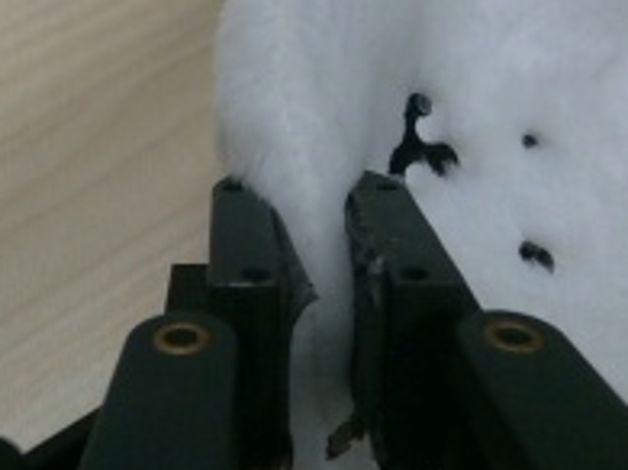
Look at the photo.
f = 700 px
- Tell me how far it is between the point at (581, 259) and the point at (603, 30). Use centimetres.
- Straight line: 6.3cm.
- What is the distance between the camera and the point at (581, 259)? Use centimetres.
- About 15.0cm from the camera.
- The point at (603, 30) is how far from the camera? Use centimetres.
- It's about 17.5cm away.
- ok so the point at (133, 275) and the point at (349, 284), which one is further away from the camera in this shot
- The point at (133, 275) is more distant.
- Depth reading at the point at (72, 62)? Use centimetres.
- The point at (72, 62) sits about 17.8cm away.
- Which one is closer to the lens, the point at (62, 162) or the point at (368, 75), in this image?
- The point at (368, 75) is closer to the camera.
